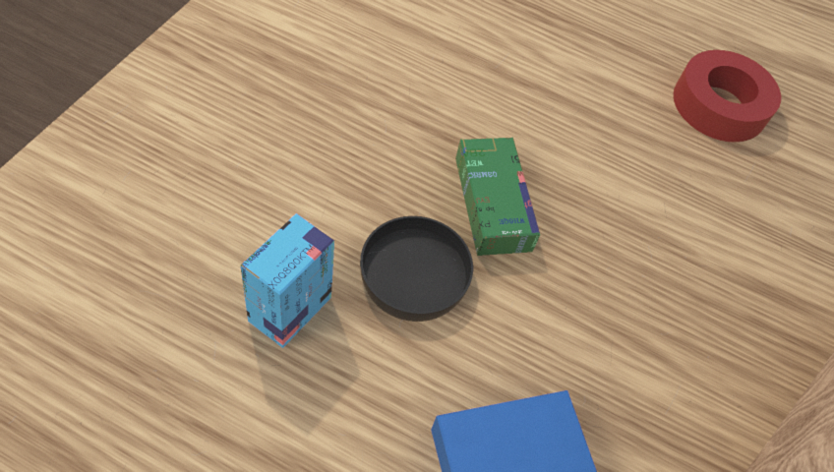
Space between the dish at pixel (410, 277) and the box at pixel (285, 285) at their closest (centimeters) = 1.6
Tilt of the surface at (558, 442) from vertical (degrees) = 90
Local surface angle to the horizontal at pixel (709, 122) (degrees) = 90
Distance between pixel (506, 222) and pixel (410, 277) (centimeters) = 5.7
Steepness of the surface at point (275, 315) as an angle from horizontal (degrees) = 90
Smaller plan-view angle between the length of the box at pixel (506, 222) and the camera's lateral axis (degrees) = 81
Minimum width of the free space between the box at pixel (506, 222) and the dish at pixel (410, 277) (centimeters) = 0.7
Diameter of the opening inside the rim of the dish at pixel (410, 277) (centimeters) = 5.4
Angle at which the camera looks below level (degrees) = 56
